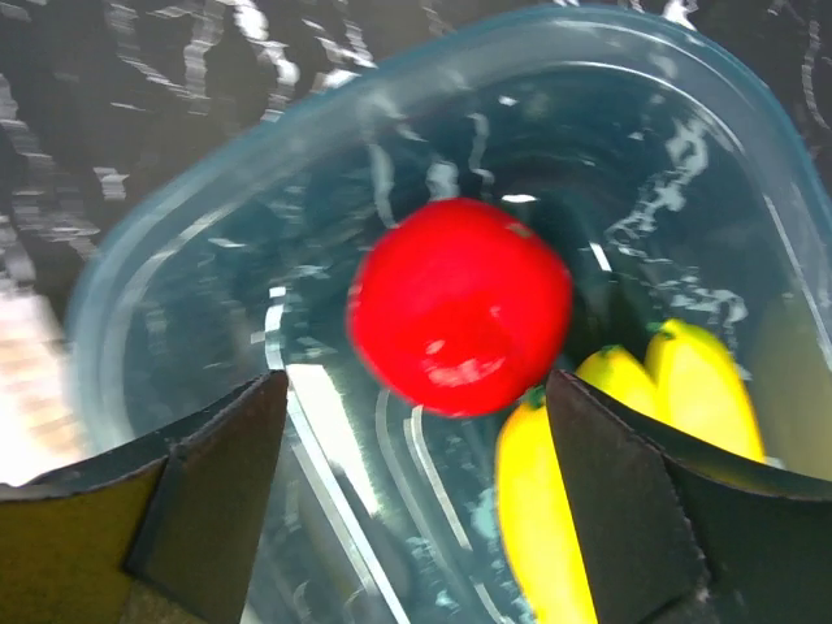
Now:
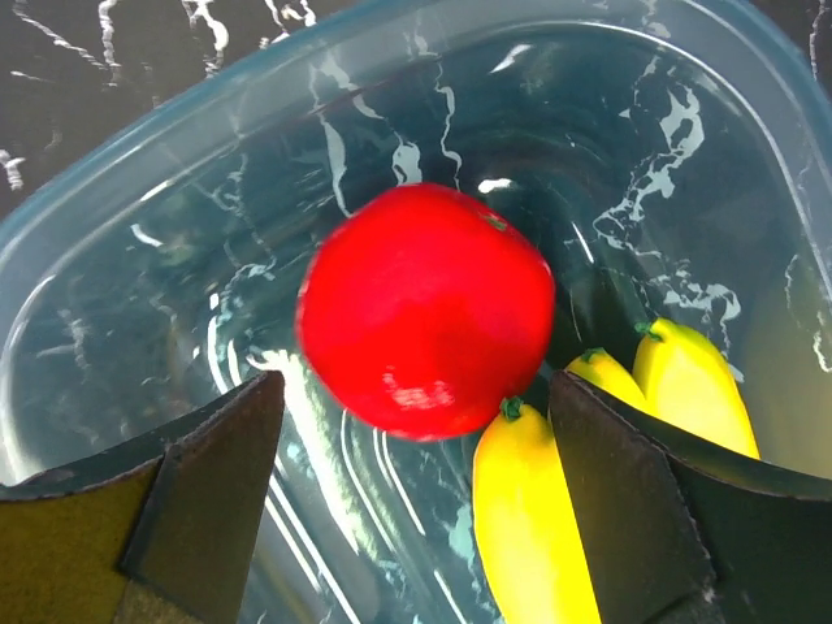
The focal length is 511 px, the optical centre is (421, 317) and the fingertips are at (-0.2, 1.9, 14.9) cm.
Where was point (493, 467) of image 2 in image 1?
[515, 452]
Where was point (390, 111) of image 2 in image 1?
[431, 134]
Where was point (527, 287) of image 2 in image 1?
[546, 289]
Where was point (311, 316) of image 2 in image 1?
[362, 310]
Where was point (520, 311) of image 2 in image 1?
[541, 309]
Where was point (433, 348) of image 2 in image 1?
[465, 339]
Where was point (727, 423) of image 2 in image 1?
[732, 415]
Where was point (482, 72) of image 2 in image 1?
[510, 102]
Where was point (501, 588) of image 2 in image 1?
[521, 568]
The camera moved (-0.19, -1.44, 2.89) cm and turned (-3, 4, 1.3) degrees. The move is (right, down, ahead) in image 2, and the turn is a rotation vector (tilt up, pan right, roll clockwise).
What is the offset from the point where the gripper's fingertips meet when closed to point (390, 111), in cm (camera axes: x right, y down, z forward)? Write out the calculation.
Match in image 1: (431, 134)
Lens distortion: small
With the camera's turn undone = (431, 134) rotated by (3, -4, -1.3) degrees = (391, 103)
Shift in y = 103 - 111 = -8 px, too small to triangulate
Estimated depth ≈ 19.3 cm
Right of the camera = (x - centre x) · depth / focal length = (390 - 421) · 19.3 / 511 = -1.2 cm
Down from the camera = (y - centre y) · depth / focal length = (111 - 317) · 19.3 / 511 = -7.8 cm
From the fingertips = (right, down, depth) - fingertips = (-1.2, -7.8, 19.3) - (-0.2, 1.9, 14.9) = (-1.0, -9.7, 4.4) cm
Is that point where the fingertips would close? no
